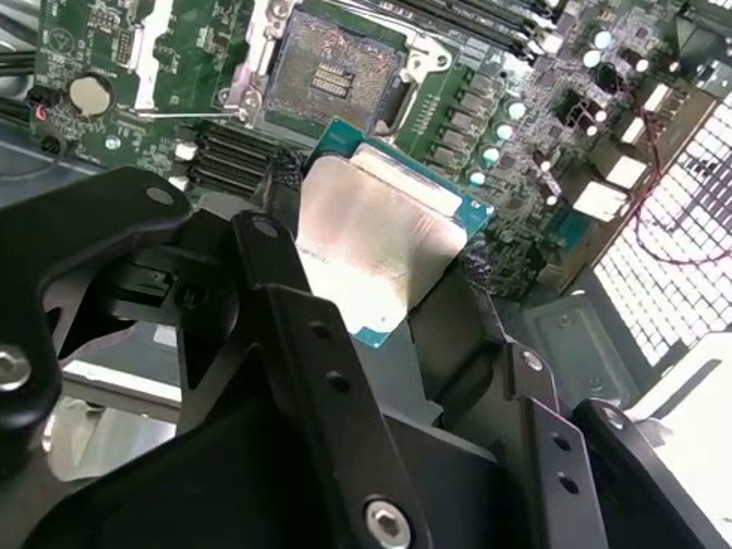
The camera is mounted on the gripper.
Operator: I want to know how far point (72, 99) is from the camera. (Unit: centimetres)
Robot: 29.6 cm
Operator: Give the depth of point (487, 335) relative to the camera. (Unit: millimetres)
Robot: 128 mm
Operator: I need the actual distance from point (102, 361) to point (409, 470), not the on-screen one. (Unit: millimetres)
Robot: 164 mm
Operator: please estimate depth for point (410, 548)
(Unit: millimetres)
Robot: 61 mm
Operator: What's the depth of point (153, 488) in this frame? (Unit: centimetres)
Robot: 6.1 cm
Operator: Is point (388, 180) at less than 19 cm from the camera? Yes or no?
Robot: yes
